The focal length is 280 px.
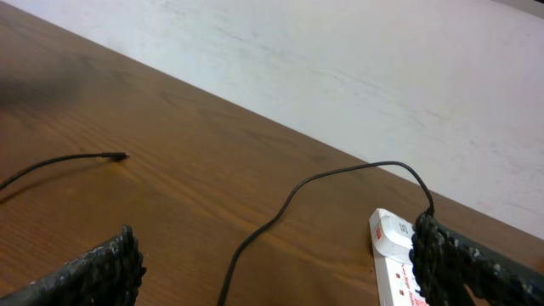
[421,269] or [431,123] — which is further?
[431,123]

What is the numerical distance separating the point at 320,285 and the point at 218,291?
0.365 feet

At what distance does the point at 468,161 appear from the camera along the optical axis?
1.845 feet

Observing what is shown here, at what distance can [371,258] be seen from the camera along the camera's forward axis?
1.175 feet

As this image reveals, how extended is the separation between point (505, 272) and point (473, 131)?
1.939 feet

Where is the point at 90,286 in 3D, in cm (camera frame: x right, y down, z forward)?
(-4.8, 3.6, 7.4)

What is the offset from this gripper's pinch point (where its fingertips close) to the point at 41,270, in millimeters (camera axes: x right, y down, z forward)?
(-183, 61, 125)

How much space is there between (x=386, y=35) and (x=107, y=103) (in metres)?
0.507

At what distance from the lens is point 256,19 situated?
0.549m

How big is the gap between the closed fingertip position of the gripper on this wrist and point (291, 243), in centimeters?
25.3

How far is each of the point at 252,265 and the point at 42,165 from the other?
0.851 ft

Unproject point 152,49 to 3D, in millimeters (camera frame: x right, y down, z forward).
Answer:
(-269, -234, 630)

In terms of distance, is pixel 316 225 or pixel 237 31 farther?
pixel 237 31

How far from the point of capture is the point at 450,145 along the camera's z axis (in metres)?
0.559

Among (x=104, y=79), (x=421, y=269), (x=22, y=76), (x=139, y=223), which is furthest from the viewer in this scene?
(x=104, y=79)

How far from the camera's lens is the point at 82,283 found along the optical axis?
0.071 meters

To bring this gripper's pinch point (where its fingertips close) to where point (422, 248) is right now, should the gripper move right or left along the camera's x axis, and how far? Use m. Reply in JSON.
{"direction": "right", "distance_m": 0.048}

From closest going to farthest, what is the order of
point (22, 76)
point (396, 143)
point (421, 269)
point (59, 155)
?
point (421, 269), point (59, 155), point (22, 76), point (396, 143)

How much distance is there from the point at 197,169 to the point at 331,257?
8.41 inches

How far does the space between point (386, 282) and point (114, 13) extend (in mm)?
734

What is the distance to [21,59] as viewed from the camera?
48.7cm

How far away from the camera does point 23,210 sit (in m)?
0.256

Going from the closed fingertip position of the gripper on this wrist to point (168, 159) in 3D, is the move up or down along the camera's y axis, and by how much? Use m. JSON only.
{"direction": "up", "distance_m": 0.024}

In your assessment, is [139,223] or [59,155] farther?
[59,155]

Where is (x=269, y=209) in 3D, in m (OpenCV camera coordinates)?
(-0.001, 0.078, 0.373)

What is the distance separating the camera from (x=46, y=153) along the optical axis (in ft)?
1.065

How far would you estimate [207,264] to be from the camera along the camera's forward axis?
0.273m
